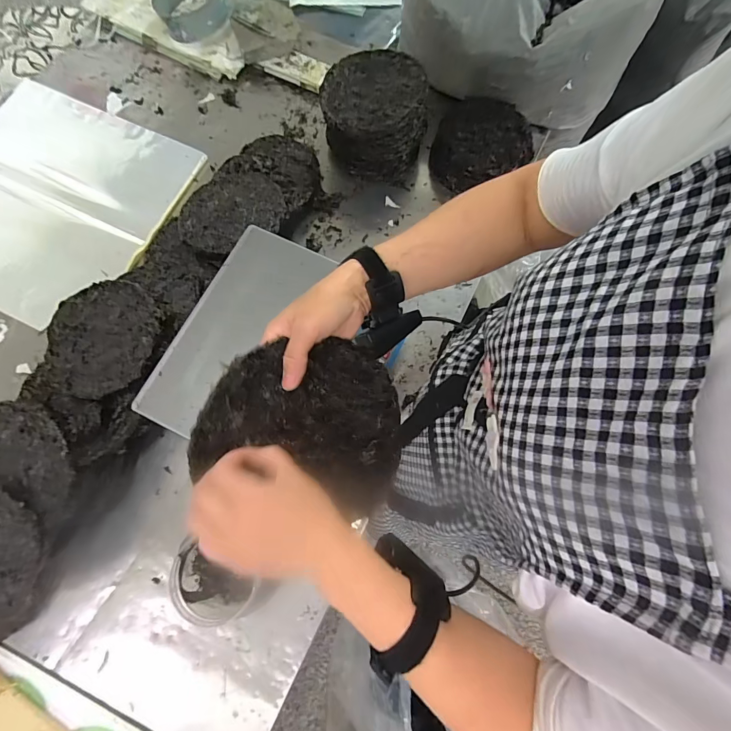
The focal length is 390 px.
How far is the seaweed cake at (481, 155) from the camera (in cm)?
87.6
